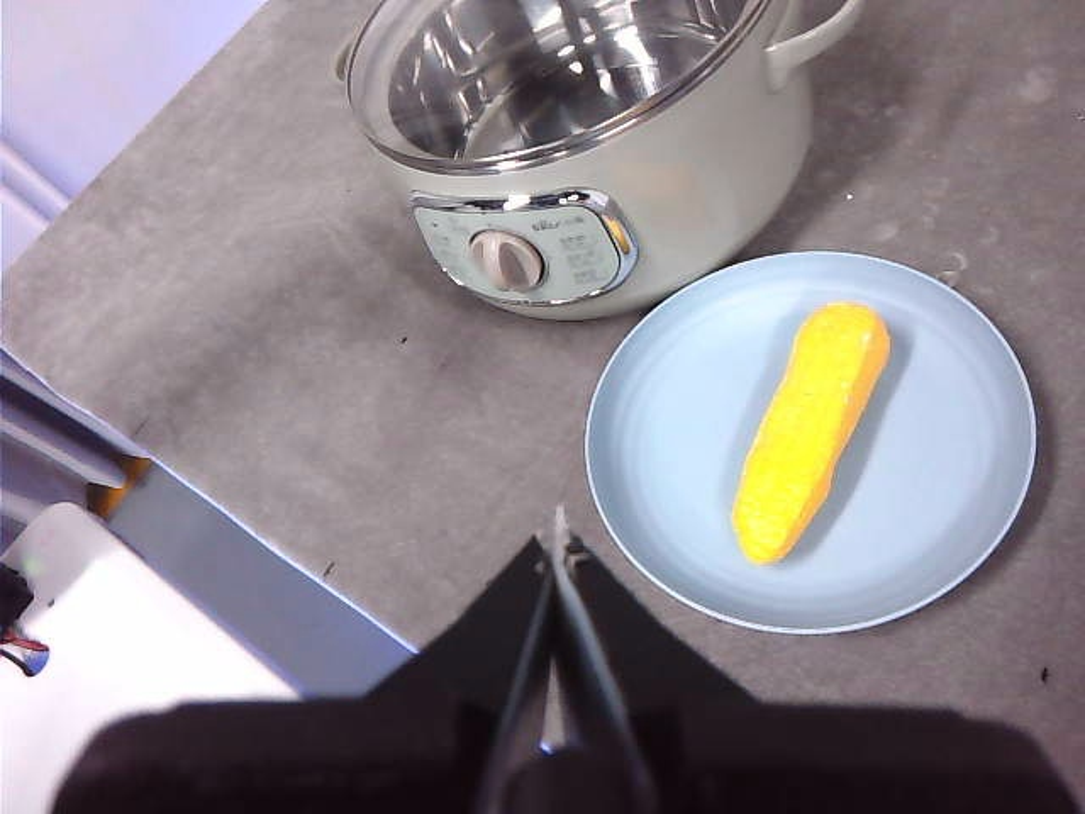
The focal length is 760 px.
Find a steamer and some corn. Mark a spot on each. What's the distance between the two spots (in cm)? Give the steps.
Steamer: at (712, 161), depth ≈ 36.7 cm
Corn: at (811, 433), depth ≈ 34.0 cm
Offset across the image ≈ 13.5 cm
Depth offset = 36.7 − 34.0 = 2.7 cm
Straight-line distance = √(offset across the image² + depth offset²) = √(13.5² + 2.7²) = 13.8 cm
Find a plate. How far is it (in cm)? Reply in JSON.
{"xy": [662, 441], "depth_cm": 40.1}
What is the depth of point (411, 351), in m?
0.501
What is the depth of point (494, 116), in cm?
49.1
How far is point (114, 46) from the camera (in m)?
1.289
